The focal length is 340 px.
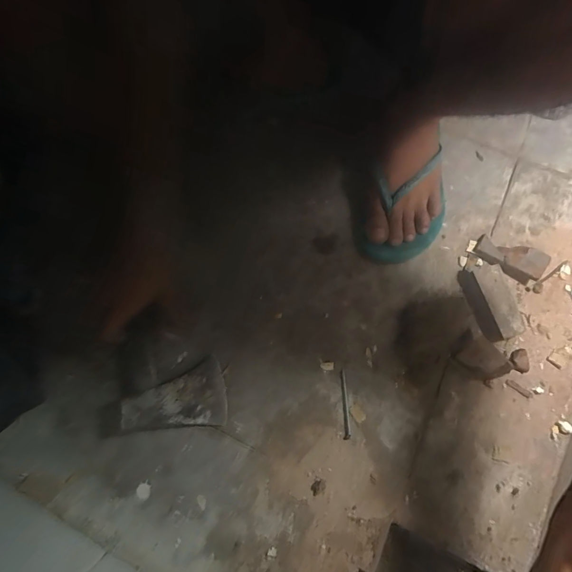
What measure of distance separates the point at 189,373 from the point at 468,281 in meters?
0.362

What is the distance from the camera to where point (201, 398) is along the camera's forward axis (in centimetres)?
38.7

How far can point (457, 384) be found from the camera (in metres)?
0.403

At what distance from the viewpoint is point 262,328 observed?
1.379 feet

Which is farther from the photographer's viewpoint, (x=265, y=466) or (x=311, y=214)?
(x=311, y=214)

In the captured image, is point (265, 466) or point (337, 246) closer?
point (265, 466)

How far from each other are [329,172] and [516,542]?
0.472m

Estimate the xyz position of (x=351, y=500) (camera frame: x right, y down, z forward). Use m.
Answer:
(0.071, 0.230, 0.370)

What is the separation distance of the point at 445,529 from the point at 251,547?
205 millimetres

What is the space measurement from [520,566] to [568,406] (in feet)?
0.578

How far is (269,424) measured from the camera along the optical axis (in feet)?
1.275

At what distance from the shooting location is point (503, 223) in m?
0.465

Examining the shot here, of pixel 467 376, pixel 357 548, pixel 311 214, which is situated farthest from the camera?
pixel 311 214

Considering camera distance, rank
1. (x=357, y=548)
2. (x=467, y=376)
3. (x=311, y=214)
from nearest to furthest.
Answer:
(x=357, y=548) → (x=467, y=376) → (x=311, y=214)

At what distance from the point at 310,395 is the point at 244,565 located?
181 millimetres

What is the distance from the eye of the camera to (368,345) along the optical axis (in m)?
0.417

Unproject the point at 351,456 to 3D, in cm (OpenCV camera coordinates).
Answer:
(7.2, 18.9, 38.1)

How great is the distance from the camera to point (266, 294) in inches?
17.05

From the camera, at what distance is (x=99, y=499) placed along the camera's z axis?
36.6 centimetres

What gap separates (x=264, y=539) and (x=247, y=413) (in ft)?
0.414

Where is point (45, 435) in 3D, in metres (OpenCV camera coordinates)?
(-0.266, 0.166, 0.382)

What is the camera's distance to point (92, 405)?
390mm
